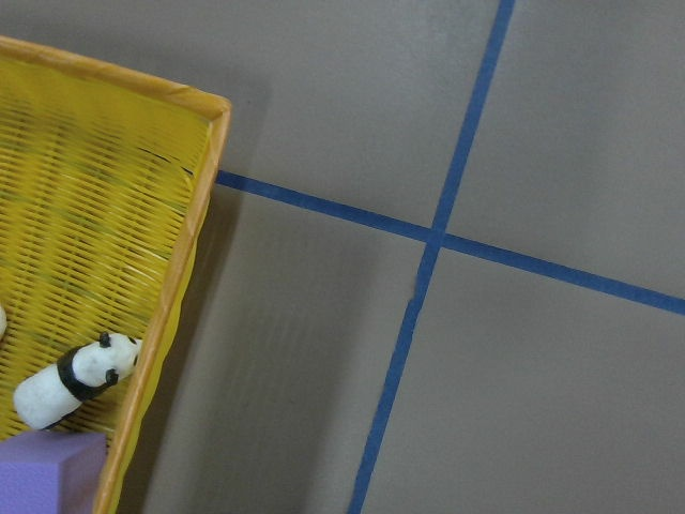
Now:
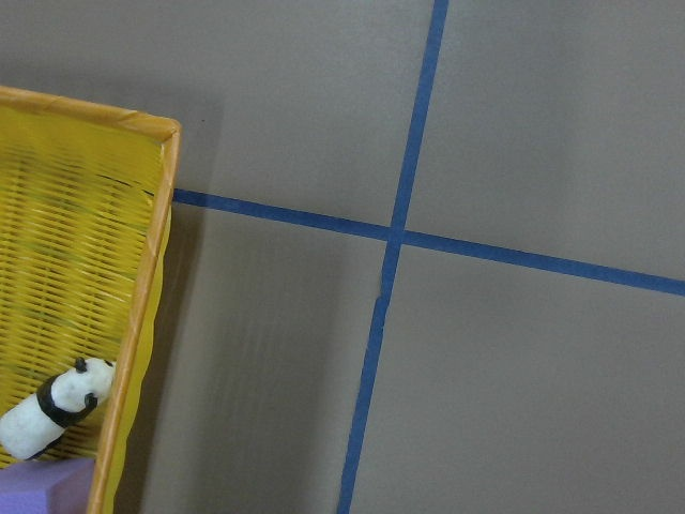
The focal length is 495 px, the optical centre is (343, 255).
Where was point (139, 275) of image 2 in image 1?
[175, 255]
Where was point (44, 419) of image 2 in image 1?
[62, 390]
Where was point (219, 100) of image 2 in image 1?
[267, 82]
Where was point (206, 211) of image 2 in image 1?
[243, 195]
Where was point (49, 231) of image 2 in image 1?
[82, 200]
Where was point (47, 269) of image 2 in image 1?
[76, 238]
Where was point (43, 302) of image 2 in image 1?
[69, 271]
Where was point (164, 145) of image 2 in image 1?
[212, 123]
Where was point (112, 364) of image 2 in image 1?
[137, 342]
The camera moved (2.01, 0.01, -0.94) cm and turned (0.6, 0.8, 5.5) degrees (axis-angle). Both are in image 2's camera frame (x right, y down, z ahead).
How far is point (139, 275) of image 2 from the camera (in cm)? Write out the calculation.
Match in image 1: (175, 255)
Lens distortion: small
Without the rotation = (175, 255) rotated by (-0.6, -0.8, -5.5) degrees = (168, 277)
Shift in x = 168 - 139 = 29 px
Pixels from centre = 168 - 343 = -175 px
Depth = (focal length * move right - pixels from centre * move ahead) / shift = (495 * 2.01 - (-175) * (-0.94)) / 29 = (994.95 - 164.5) / 29 = 830.45 / 29 = 28.6 cm
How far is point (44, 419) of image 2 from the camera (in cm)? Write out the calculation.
Match in image 1: (62, 390)
Lens distortion: small
Without the rotation = (62, 390) rotated by (-0.6, -0.8, -5.5) degrees = (67, 424)
Shift in x = 67 - 44 = 23 px
Pixels from centre = 67 - 343 = -276 px
Depth = (focal length * move right - pixels from centre * move ahead) / shift = (495 * 2.01 - (-276) * (-0.94)) / 23 = (994.95 - 259.44) / 23 = 735.51 / 23 = 32.0 cm
